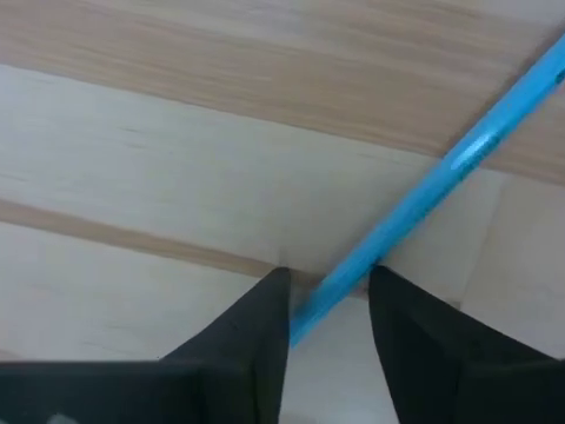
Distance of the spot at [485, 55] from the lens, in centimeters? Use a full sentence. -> Along the camera's viewing axis, the spot at [485, 55] is 8.5 cm out.
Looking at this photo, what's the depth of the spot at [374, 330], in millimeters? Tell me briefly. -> The depth of the spot at [374, 330] is 97 mm.
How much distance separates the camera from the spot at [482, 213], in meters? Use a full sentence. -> In camera coordinates, the spot at [482, 213] has a depth of 0.094 m.
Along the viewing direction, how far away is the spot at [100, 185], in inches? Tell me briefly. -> The depth of the spot at [100, 185] is 4.0 in.
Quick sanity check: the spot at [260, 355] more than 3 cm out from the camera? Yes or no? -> yes
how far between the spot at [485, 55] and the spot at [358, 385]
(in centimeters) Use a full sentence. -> A straight line from the spot at [485, 55] to the spot at [358, 385] would be 9.2 cm long.
